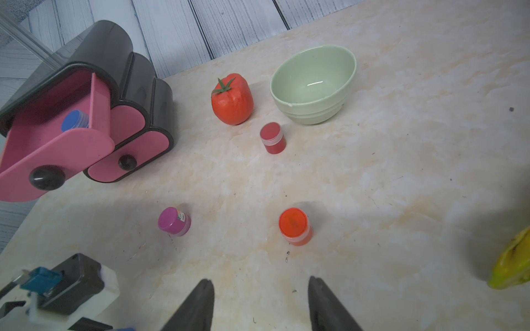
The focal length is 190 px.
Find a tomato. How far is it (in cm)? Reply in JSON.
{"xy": [232, 101], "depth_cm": 29.9}
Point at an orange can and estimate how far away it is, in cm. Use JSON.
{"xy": [295, 226], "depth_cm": 19.0}
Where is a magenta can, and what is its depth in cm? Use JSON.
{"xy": [174, 219], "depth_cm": 25.4}
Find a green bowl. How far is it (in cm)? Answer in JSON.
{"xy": [312, 82], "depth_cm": 29.6}
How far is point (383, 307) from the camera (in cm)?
16.4
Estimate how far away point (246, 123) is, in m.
0.34
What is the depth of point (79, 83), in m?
0.29
